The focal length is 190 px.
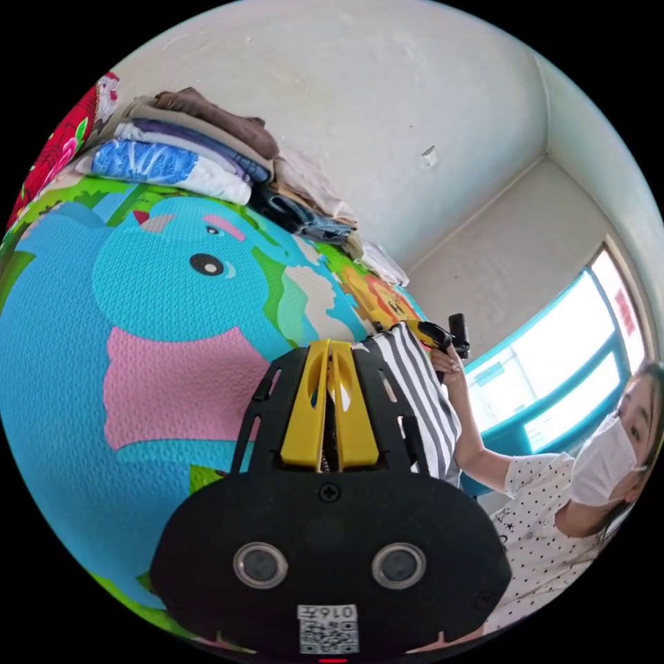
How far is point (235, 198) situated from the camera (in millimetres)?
361

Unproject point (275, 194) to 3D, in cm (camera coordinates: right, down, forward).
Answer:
(-14.8, -36.5, 40.3)

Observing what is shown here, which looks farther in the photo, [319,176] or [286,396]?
[319,176]

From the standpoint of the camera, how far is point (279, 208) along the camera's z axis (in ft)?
1.454

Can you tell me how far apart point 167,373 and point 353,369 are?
15.2 centimetres

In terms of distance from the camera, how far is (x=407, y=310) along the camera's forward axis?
0.827 m

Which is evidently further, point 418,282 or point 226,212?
point 418,282

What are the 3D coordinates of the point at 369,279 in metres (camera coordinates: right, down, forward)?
(0.140, -0.229, 0.735)

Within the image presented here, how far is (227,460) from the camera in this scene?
122 mm

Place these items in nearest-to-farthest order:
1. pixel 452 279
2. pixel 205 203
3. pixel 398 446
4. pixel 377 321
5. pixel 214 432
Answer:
1. pixel 398 446
2. pixel 214 432
3. pixel 205 203
4. pixel 377 321
5. pixel 452 279

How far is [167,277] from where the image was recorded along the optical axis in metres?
0.170

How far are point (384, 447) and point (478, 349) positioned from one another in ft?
7.057

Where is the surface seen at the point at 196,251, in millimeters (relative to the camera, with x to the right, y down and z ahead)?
(-198, -125, 224)

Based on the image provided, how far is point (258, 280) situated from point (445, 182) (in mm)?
1560

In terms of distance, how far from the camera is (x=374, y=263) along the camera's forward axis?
791 millimetres

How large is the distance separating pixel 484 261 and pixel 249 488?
230.2 centimetres

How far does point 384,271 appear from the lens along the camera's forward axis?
2.813 ft

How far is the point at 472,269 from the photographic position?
162.2cm

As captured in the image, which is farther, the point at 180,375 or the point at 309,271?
the point at 309,271

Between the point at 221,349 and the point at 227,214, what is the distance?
0.348m

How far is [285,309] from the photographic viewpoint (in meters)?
0.283

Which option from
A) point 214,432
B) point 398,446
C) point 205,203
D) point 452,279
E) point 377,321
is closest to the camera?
point 398,446

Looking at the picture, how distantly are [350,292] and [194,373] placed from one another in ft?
1.387
